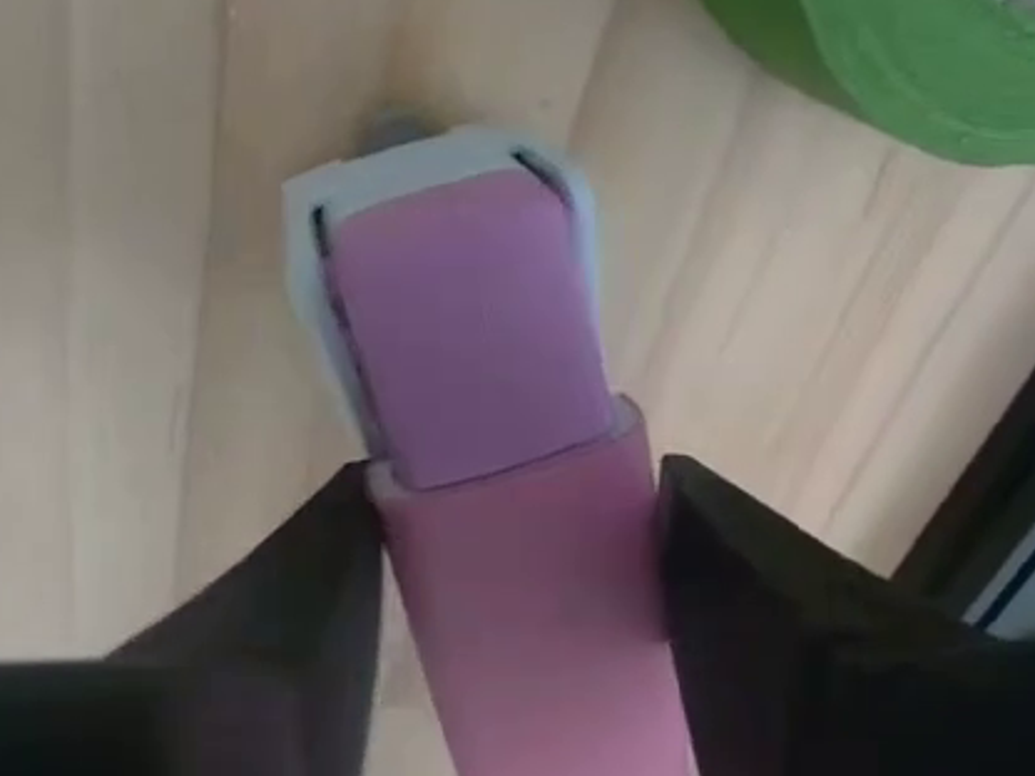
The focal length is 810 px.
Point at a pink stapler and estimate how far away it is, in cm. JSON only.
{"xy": [466, 354], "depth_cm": 8.8}
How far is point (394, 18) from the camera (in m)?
0.101
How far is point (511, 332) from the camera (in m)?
0.087
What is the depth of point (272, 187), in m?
0.110
